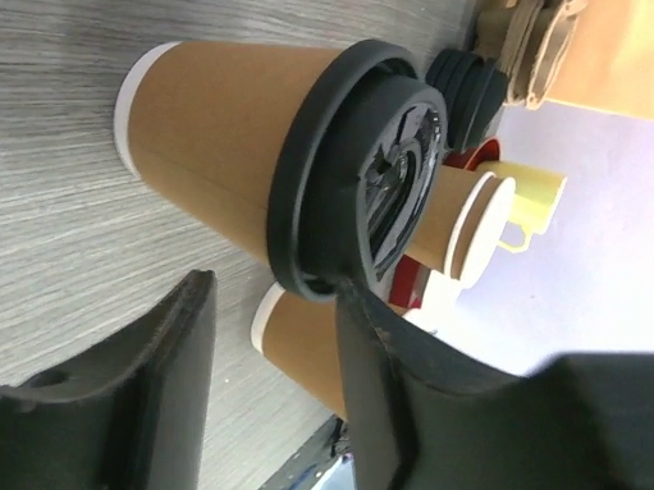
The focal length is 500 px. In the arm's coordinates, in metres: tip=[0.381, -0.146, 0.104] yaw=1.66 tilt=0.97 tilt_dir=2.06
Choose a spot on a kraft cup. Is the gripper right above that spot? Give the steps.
Kraft cup: pixel (456, 237)
Where the gripper would land: (272, 278)
Gap right in the image ≈ 0.204 m
Gap up in the image ≈ -0.095 m, after correcting for the viewing angle (in raw pixels, the point is above the landing spot)
Image right, in the arm's axes = (cos(yaw), sin(yaw)) = (cos(1.66), sin(1.66)) = (-0.089, 0.996)
Image up, in the arm's axes = (-sin(yaw), cos(yaw)) = (-0.996, -0.089)
Move = gap right × image right + gap up × image up = 0.204 × (-0.089, 0.996) + (-0.095) × (-0.996, -0.089) = (0.076, 0.212) m
Goal = tip + move = (0.381, -0.146) + (0.076, 0.212) = (0.457, 0.066) m
Distance to move = √(0.076² + 0.212²) = 0.225 m
Lined up (within 0.02 m)? 0.225 ≥ 0.02, so no
